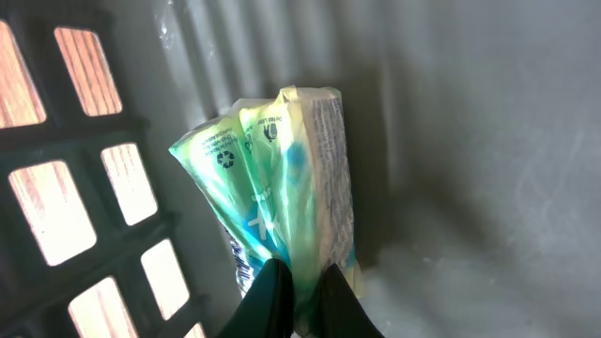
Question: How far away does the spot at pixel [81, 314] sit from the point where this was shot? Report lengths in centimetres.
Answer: About 7.8cm.

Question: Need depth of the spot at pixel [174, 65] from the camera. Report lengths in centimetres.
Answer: That's 10.5cm.

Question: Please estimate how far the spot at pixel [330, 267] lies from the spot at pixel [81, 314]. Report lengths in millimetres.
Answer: They're about 67mm apart.

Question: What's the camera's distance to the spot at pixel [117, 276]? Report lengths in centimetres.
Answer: I'd estimate 8.8cm.

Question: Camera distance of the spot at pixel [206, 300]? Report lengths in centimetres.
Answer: 11.6cm, roughly.

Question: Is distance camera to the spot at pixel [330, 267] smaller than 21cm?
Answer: Yes

